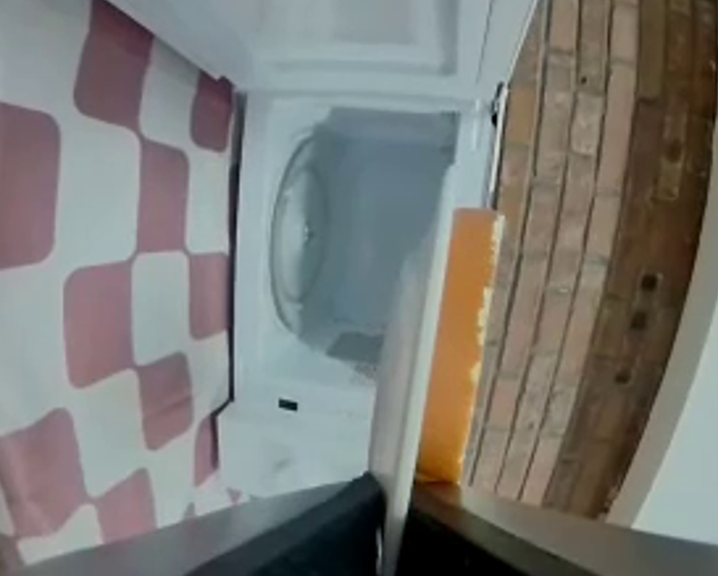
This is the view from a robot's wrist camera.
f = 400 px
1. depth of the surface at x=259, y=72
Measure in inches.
Depth: 12.1 in.
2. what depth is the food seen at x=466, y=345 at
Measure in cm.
Looks like 10.3 cm.
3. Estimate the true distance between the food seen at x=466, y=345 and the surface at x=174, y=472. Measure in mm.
The distance is about 364 mm.
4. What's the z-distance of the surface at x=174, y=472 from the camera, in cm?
35.1 cm, roughly.
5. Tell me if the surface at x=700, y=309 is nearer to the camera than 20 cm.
Nope.
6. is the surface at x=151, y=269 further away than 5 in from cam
Yep.
